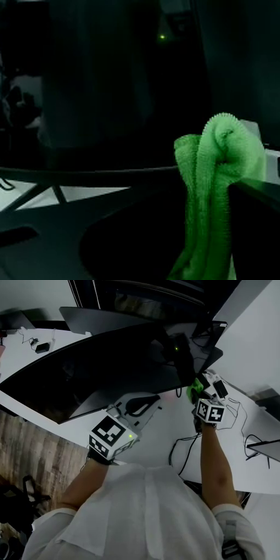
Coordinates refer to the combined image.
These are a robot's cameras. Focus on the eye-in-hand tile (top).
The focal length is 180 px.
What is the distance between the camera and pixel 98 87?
148 mm

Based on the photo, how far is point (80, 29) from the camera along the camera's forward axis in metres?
0.130

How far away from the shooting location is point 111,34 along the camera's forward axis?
12.6 centimetres

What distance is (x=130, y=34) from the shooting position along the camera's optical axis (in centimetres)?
12.2

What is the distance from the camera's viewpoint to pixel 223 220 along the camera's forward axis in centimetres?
9.7

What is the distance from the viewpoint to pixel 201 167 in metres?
0.095

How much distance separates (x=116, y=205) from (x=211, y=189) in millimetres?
49

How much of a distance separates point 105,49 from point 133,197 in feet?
0.345

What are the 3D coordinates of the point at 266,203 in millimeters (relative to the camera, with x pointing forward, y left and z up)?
(65, -48, -30)

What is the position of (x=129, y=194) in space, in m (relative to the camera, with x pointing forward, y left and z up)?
(0.089, 0.005, -0.024)

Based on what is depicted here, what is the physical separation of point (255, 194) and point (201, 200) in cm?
3.0

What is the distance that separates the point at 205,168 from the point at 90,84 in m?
0.109

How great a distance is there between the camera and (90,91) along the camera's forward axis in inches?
6.01

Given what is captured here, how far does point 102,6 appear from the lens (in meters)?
0.117
